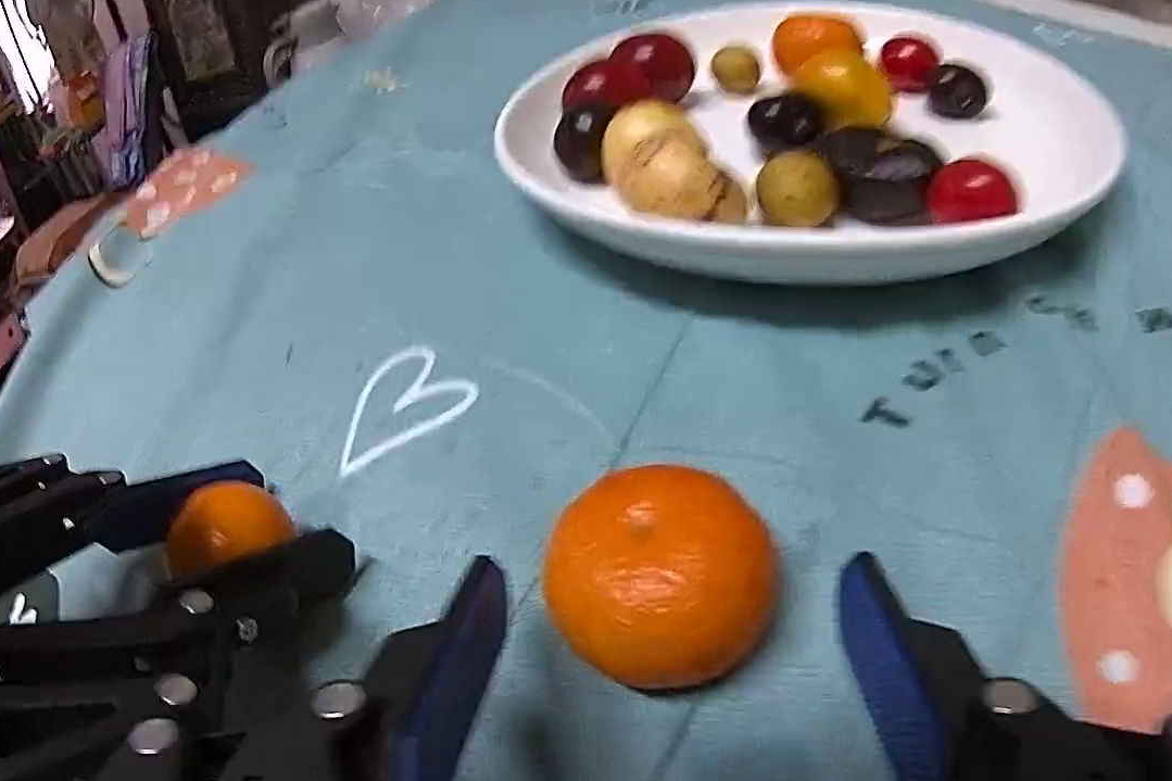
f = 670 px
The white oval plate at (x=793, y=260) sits 7 in from the camera.
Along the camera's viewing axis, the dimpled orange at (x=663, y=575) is 4 in out.
